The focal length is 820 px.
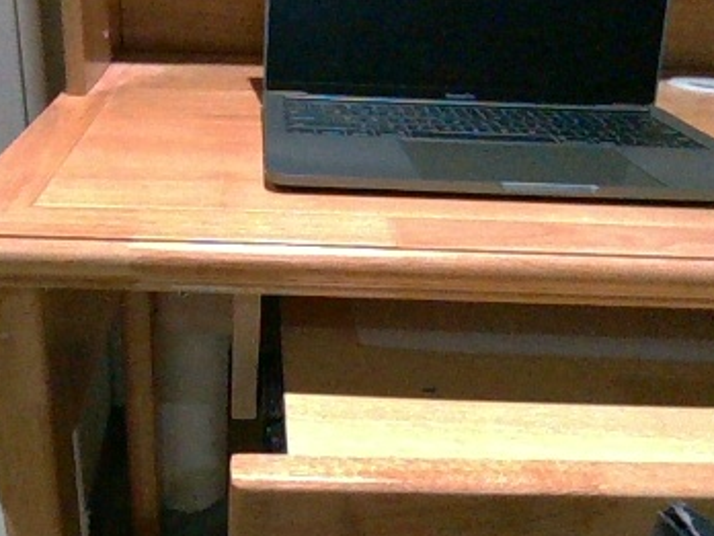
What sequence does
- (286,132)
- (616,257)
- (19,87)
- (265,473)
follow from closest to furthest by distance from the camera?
(265,473), (616,257), (286,132), (19,87)

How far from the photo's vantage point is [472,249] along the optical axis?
0.393m

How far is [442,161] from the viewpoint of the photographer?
1.640 feet

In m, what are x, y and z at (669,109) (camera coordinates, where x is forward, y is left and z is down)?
(0.733, -0.255, -0.128)

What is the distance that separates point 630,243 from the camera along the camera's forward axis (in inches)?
16.45

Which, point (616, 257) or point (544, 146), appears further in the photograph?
point (544, 146)

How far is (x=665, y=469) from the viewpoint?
350 mm

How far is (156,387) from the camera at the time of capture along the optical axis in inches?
39.91

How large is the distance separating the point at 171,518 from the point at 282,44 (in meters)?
0.724

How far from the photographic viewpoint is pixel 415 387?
0.428 metres

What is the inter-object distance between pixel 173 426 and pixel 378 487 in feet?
2.549

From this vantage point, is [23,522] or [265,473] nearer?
[265,473]

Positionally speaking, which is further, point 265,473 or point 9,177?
point 9,177

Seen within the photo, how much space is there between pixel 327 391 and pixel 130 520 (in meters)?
0.772

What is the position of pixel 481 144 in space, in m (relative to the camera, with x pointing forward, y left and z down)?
(0.543, -0.076, -0.076)

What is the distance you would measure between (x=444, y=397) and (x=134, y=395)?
643 millimetres

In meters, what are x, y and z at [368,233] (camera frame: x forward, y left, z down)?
(0.402, -0.005, -0.016)

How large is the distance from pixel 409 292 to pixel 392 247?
0.077ft

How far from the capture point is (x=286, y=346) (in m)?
0.455

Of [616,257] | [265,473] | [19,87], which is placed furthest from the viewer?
[19,87]

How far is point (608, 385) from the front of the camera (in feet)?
1.481

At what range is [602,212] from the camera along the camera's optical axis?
0.458 m

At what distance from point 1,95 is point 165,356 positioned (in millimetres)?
434
